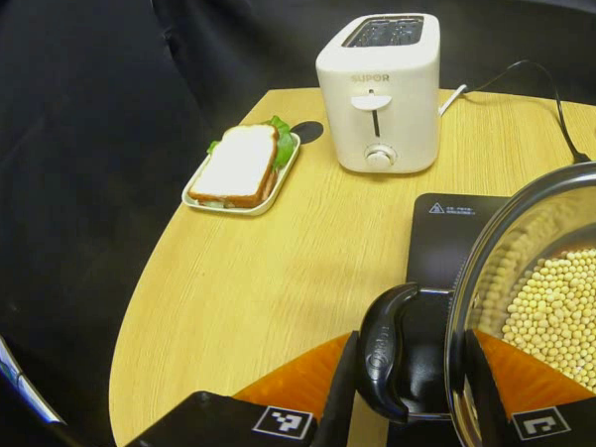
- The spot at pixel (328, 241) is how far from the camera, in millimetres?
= 311
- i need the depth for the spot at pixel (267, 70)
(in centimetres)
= 55.5
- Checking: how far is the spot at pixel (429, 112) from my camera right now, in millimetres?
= 268
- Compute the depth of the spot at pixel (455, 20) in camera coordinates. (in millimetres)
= 356
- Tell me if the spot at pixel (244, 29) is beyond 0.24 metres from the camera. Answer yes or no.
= Yes
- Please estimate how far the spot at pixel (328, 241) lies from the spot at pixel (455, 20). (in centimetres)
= 42.9
